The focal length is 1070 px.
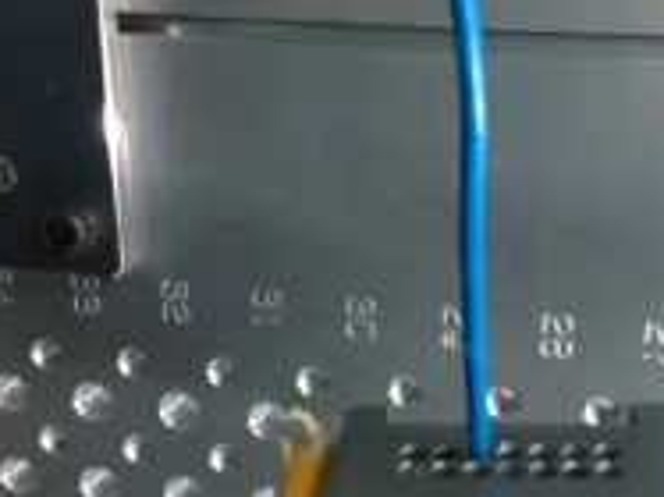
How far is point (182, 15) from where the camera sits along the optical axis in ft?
0.702

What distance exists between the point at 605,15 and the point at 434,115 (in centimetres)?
3.6

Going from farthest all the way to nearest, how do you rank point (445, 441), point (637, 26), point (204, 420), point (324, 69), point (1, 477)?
point (1, 477), point (204, 420), point (324, 69), point (637, 26), point (445, 441)

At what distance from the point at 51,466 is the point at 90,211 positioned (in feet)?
0.205

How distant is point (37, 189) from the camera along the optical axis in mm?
227

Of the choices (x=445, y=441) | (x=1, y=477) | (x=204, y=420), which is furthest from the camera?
(x=1, y=477)

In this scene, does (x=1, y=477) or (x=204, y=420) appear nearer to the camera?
(x=204, y=420)

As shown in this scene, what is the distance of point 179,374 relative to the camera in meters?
0.232

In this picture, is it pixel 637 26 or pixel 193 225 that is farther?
pixel 193 225

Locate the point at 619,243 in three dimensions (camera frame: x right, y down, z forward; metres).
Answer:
(0.053, -0.001, 0.195)

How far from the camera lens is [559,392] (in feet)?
0.672

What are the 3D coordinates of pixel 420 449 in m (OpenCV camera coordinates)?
(0.010, 0.023, 0.120)

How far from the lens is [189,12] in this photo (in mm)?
213

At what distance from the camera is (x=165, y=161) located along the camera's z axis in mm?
222

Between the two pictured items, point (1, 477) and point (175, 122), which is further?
point (1, 477)

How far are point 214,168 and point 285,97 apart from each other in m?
0.021

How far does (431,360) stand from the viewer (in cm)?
21.2

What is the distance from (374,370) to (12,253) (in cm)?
7.8

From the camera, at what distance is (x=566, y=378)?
0.204m

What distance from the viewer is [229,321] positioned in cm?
22.6

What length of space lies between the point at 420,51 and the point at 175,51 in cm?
4.9

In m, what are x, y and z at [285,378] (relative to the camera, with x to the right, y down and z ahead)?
(-0.010, 0.027, 0.224)

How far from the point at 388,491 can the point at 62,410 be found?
0.480 feet
